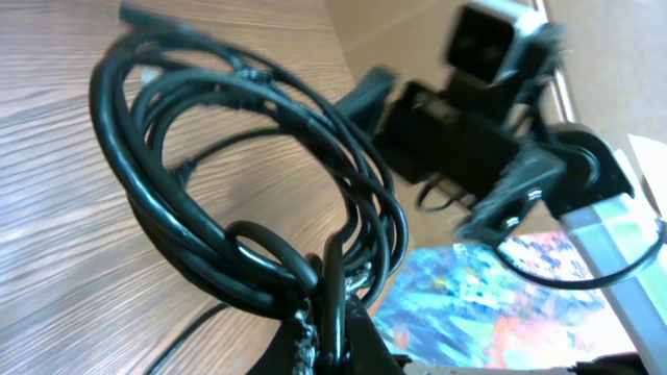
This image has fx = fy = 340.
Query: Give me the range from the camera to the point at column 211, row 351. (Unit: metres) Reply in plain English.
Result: The camera sees the point at column 211, row 351 at a depth of 0.416 metres.
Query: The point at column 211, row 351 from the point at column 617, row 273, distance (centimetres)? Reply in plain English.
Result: As the crow flies, the point at column 211, row 351 to the point at column 617, row 273 is 43.3 centimetres.
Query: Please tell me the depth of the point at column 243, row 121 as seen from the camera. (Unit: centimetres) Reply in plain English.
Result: The camera sees the point at column 243, row 121 at a depth of 54.9 centimetres.
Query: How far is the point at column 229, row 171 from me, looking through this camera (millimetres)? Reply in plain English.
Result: From where the picture was taken, the point at column 229, row 171 is about 504 millimetres away.
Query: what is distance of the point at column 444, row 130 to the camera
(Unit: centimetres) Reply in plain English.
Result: Looking through the camera, the point at column 444, row 130 is about 23.9 centimetres away.
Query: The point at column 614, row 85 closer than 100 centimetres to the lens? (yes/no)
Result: yes
